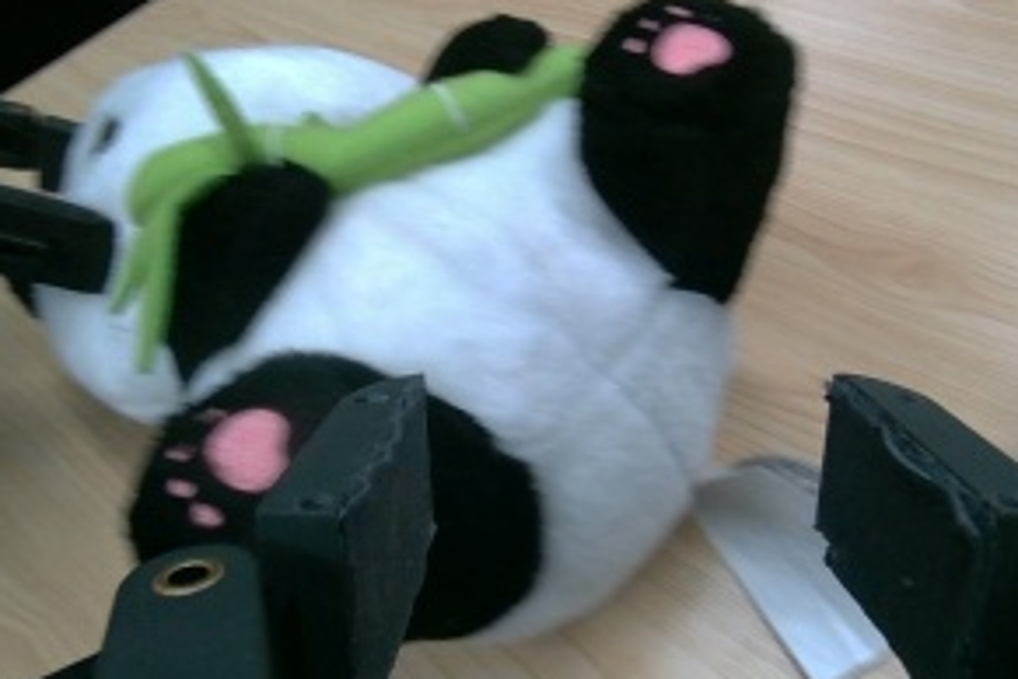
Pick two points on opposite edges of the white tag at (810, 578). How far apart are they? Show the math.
Actual span ≈ 6.4 cm
Edge pixels: (738, 469), (870, 667)
Span in pixels = √((870 − 738)² + (667 − 469)²) = 238 px
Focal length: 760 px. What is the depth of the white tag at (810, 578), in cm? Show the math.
Depth = focal length × actual span / span in pixels = 760 × 6.4 / 238 = 20.4 cm
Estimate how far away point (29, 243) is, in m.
0.202
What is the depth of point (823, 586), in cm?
20.5
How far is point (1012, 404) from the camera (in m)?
0.227
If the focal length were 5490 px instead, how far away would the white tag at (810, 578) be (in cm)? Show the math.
Depth = focal length × actual span / span in pixels = 5490 × 6.4 / 238 = 147.6 cm
